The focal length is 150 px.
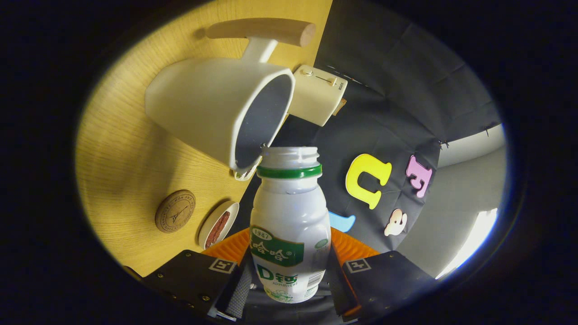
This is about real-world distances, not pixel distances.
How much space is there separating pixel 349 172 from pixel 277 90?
2.533ft

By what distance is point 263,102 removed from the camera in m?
0.103

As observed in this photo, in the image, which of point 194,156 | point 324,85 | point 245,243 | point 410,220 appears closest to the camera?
point 245,243

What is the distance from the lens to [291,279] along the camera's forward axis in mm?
79

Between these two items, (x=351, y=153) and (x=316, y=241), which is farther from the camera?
(x=351, y=153)

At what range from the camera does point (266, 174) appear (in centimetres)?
8.0

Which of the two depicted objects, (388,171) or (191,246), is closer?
(191,246)

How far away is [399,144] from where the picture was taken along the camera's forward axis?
0.849 m

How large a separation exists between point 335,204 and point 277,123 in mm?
742

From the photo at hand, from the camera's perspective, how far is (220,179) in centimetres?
30.2

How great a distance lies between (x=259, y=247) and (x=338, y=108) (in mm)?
508

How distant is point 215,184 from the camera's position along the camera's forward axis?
0.929 ft

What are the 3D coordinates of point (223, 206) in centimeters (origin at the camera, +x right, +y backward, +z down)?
(-16.7, -32.3, 10.5)

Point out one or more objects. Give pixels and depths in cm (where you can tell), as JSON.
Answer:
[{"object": "bottle", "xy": [290, 230], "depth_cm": 7.6}, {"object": "cup", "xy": [216, 108], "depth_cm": 4.9}, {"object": "round wooden coaster", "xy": [175, 211], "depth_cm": 14.9}, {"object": "small white dish", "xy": [219, 224]}, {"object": "wooden table", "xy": [122, 149]}, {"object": "cream boxy appliance", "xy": [318, 94], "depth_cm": 34.6}]

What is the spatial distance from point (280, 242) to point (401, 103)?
1.245m

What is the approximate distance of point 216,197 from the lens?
1.044 feet

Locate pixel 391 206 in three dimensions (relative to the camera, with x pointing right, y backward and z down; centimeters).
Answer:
(67.0, -81.3, 29.2)

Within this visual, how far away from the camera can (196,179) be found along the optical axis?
7.88 inches
